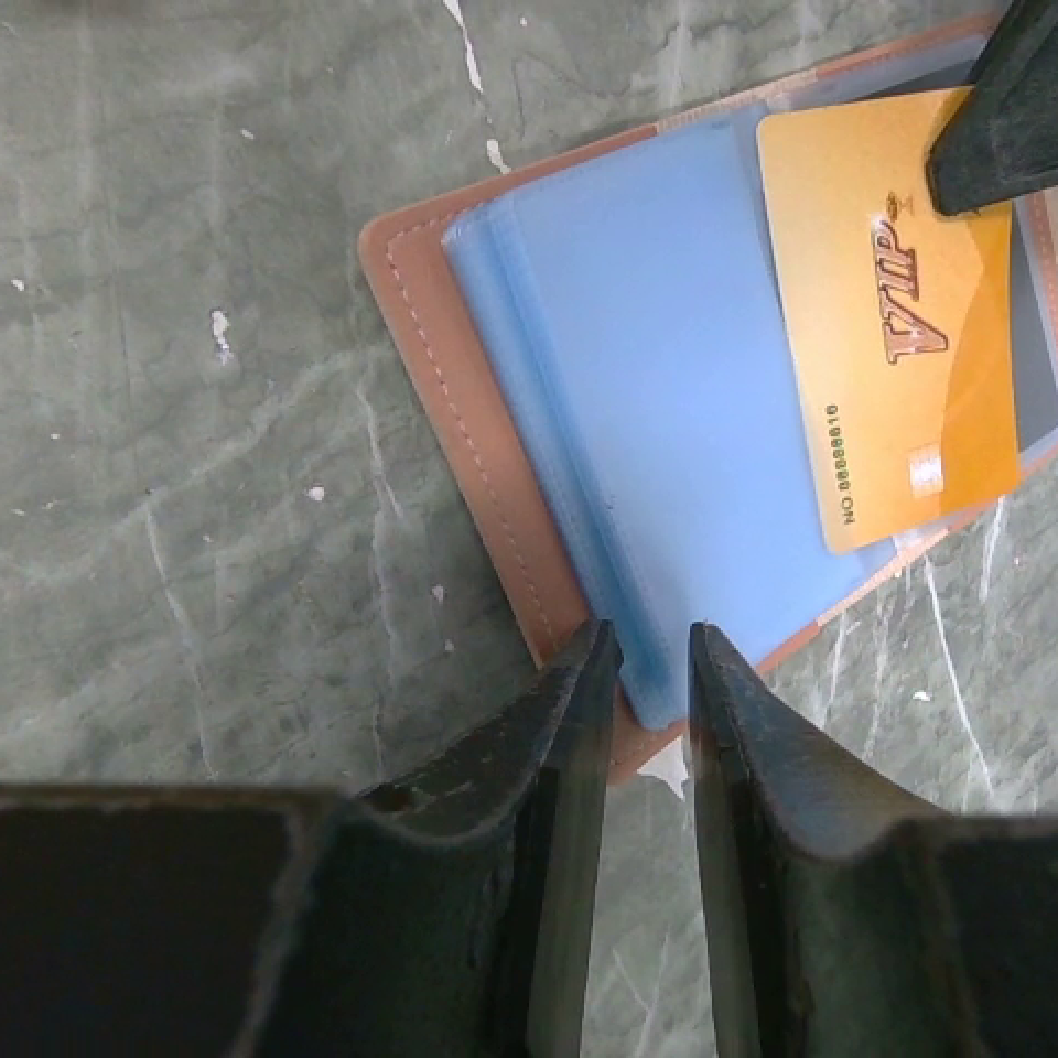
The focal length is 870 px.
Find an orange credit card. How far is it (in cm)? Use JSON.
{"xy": [895, 296], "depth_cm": 17.2}
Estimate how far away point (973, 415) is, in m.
0.187
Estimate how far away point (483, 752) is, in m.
0.089
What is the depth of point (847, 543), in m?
0.177
